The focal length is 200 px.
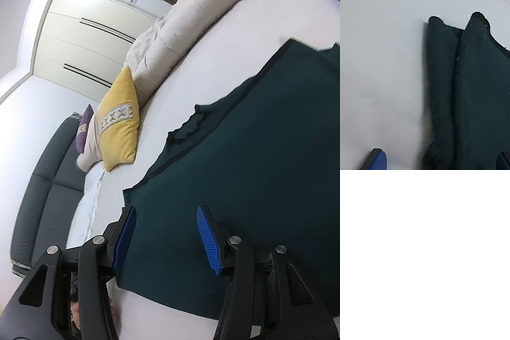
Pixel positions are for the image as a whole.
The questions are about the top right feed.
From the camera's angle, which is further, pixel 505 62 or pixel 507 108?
pixel 505 62

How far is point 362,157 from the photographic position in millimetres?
98

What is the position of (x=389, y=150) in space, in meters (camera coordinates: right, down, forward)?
(-0.021, 0.038, 0.109)

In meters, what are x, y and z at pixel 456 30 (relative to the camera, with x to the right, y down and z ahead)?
(0.034, -0.060, 0.206)

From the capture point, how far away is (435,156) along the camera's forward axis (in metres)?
0.12

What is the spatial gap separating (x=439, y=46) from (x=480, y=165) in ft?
0.35

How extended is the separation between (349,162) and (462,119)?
7.9cm

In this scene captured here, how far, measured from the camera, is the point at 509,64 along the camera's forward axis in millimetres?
217

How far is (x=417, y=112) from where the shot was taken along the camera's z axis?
13.4 centimetres

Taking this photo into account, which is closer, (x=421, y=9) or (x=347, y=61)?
(x=347, y=61)

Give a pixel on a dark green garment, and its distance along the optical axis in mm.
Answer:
(505, 123), 159 mm

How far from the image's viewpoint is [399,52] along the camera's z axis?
155 mm

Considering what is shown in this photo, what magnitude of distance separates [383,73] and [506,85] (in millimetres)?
125

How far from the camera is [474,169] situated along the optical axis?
116 millimetres

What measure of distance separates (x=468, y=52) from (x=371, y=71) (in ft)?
0.31

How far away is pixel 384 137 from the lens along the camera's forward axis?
0.366 ft

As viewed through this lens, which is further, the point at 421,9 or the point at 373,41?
the point at 421,9

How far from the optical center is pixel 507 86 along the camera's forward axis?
0.19 metres
